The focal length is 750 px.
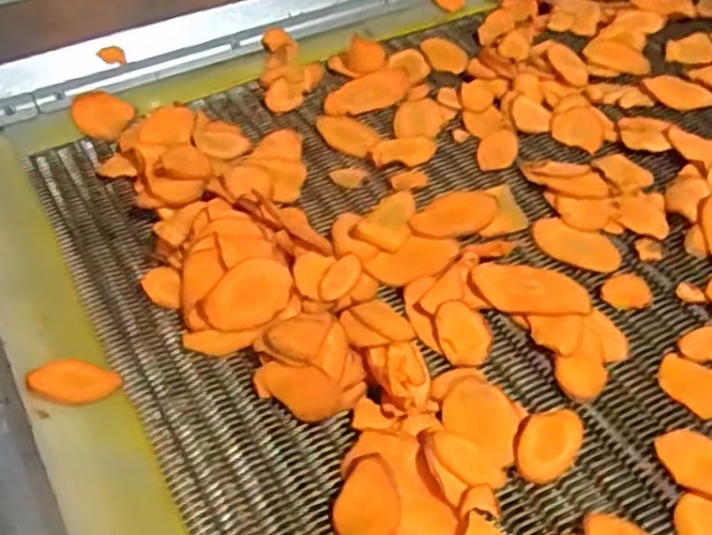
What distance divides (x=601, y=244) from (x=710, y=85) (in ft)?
0.837

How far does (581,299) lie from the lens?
50.3 centimetres

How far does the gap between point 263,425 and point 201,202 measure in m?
0.179

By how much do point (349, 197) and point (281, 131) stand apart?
9.5 centimetres

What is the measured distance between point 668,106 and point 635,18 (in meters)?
0.139

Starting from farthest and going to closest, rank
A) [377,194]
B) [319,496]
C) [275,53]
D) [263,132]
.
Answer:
1. [275,53]
2. [263,132]
3. [377,194]
4. [319,496]

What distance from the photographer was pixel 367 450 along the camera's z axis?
428mm

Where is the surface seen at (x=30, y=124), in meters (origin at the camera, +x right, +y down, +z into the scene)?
(-0.287, -0.126, 0.662)

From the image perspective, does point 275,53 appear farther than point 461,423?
Yes

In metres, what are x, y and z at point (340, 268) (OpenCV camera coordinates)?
(-0.010, 0.001, 0.525)

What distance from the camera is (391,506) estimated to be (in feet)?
1.328

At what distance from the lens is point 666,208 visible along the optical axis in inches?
22.32

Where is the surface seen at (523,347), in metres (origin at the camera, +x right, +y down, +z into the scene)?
(0.109, 0.052, 0.484)

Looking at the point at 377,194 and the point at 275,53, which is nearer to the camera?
the point at 377,194

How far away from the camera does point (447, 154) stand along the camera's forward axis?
0.622 meters

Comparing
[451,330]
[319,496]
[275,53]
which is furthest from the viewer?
[275,53]

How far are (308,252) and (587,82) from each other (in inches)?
12.96

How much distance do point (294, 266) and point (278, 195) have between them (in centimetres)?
9.3

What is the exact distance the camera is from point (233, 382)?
1.572 feet

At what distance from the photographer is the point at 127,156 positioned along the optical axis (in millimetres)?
623

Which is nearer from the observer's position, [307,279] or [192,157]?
[307,279]

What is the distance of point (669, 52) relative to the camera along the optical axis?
72.0 centimetres

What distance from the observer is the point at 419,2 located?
0.773m
